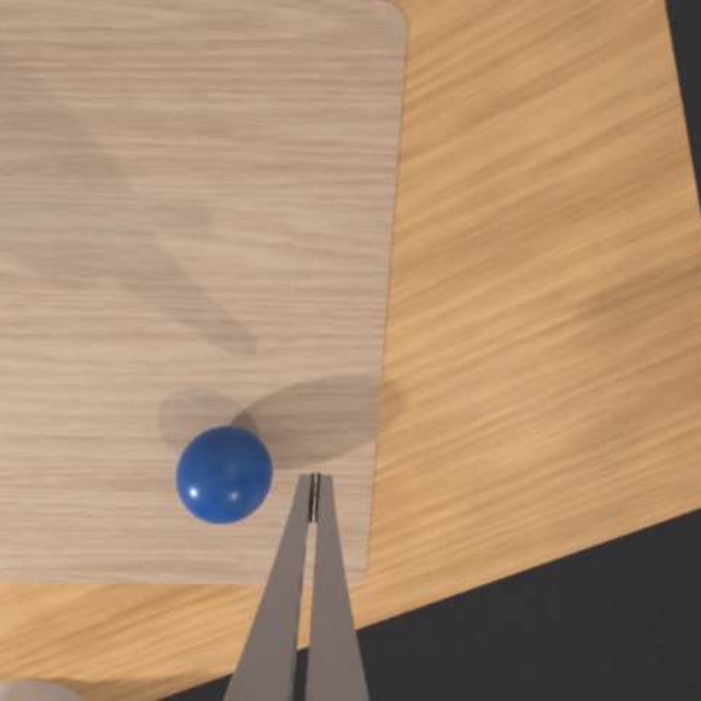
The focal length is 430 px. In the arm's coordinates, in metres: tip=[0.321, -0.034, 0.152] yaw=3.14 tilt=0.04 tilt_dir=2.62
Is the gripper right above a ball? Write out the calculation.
Ball: pixel (224, 475)
Where the gripper would land: (317, 402)
Offset right in the picture ≈ -0.040 m
Offset up in the picture ≈ -0.016 m
Picture right, in the arm's axes = (cos(yaw), sin(yaw)) = (cos(3.14), sin(3.14)) = (-1.000, 0.002)
Picture up, in the arm's axes = (-sin(yaw), cos(yaw)) = (-0.002, -1.000)
Move = offset right × picture right + offset up × picture up = -0.040 × (-1.000, 0.002) + (-0.016) × (-0.002, -1.000) = (0.040, 0.016) m
Goal = tip + move = (0.321, -0.034) + (0.040, 0.016) = (0.361, -0.018) m
Distance to move = √(0.040² + 0.016²) = 0.043 m
Lined up (within 0.02 m)? 0.043 ≥ 0.02, so no
